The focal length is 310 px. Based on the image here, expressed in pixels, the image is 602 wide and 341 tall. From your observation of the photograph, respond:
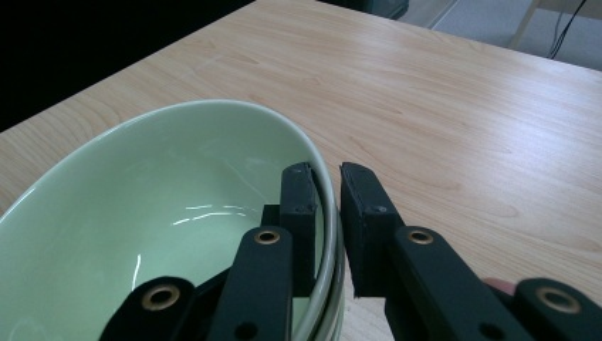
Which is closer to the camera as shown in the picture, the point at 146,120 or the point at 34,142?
the point at 146,120

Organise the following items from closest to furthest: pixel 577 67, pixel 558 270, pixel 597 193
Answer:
pixel 558 270 < pixel 597 193 < pixel 577 67

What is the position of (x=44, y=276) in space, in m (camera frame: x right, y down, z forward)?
(-0.082, 0.034, 0.098)

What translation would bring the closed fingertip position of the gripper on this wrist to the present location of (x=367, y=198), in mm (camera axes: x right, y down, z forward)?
(8, 1, -34)

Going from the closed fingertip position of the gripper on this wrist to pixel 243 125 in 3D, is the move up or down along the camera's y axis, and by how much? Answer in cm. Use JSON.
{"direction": "up", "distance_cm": 2.4}

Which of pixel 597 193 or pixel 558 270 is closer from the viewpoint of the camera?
pixel 558 270

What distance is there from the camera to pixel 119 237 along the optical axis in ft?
0.454

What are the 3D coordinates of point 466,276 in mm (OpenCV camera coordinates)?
(31, 20, 57)

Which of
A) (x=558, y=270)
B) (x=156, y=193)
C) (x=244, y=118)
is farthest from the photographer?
(x=558, y=270)

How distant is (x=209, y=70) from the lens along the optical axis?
1.166 ft

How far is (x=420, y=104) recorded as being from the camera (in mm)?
305

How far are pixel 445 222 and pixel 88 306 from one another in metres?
0.210

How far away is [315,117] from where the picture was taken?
29.6cm

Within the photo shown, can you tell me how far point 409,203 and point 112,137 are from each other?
194 millimetres

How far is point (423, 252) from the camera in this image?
0.064m

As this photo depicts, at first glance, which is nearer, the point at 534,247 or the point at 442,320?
the point at 442,320

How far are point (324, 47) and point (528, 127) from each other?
0.773 ft

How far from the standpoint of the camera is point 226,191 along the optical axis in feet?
0.501

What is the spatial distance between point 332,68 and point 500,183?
8.11 inches

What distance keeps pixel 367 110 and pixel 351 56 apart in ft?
0.336

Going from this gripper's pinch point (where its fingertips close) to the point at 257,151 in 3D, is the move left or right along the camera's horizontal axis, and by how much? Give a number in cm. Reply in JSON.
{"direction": "left", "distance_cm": 2.6}

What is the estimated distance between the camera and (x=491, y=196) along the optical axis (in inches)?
9.12

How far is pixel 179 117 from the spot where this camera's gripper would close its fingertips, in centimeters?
6.3

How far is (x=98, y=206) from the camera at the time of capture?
0.399 feet

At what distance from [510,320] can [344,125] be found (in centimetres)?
24.9

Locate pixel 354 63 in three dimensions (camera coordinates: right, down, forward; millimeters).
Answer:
(63, -124, 359)

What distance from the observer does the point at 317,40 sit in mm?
396
